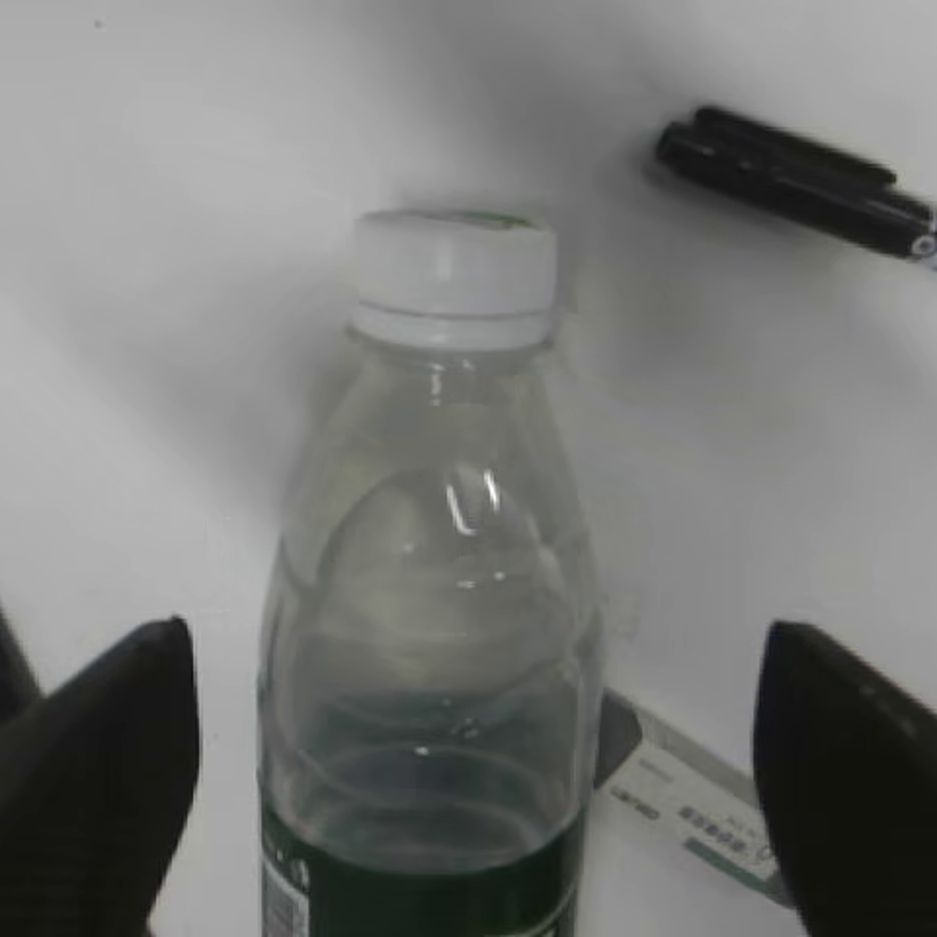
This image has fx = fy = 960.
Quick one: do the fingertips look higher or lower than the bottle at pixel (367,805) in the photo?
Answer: higher
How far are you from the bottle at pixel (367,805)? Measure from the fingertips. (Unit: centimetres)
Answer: 5
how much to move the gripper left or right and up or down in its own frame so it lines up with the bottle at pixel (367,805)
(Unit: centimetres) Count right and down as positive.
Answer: (-2, 4)
